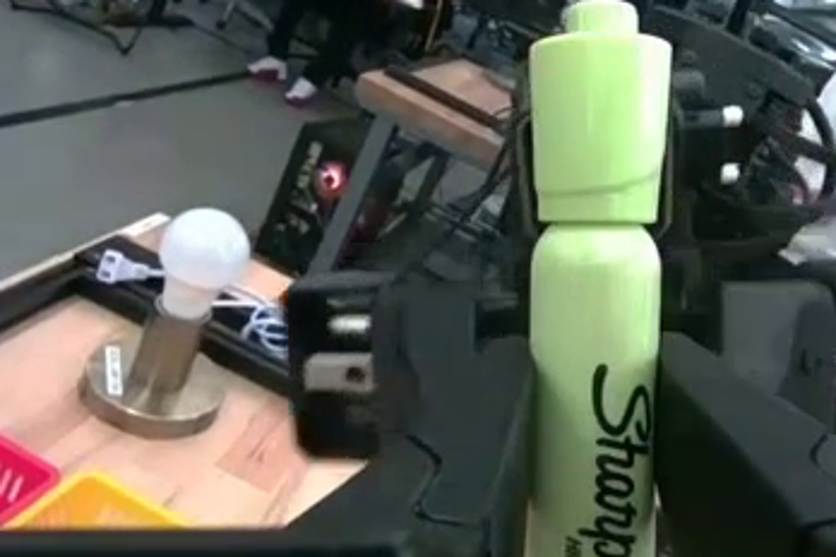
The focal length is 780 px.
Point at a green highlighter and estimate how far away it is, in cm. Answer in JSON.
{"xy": [601, 66], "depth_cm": 9.2}
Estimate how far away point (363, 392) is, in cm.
23.3
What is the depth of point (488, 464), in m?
0.068
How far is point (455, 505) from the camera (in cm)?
6.1
